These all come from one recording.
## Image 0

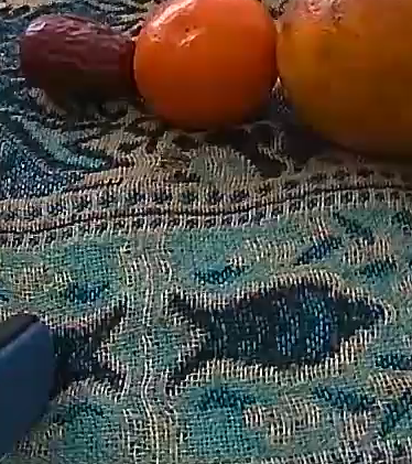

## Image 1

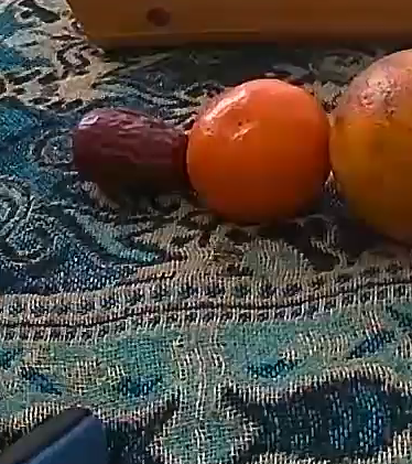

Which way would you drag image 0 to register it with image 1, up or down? down
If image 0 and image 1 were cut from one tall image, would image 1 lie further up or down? up
